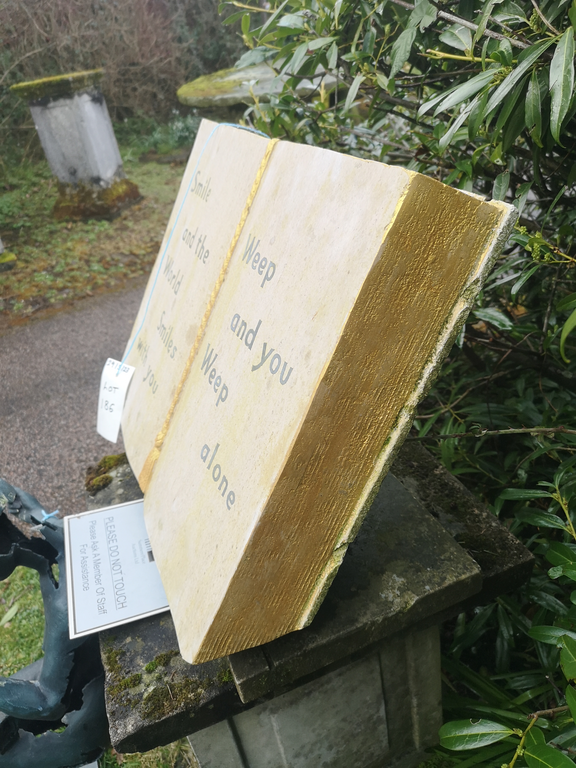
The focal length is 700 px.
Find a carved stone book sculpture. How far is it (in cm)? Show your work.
Pixel: (287, 367)
Endpoints: (191, 659), (356, 160)
Size in pixels = sqrt((356 - 191)^2 + (659 - 160)^2) = 526 px
Actual size ≈ 49.1 cm
Depth = focal length * actual size / size in pixels = 700 * 49.1 / 526 = 65.3 cm
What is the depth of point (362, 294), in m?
0.576
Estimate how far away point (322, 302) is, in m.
0.614
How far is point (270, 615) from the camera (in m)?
0.672
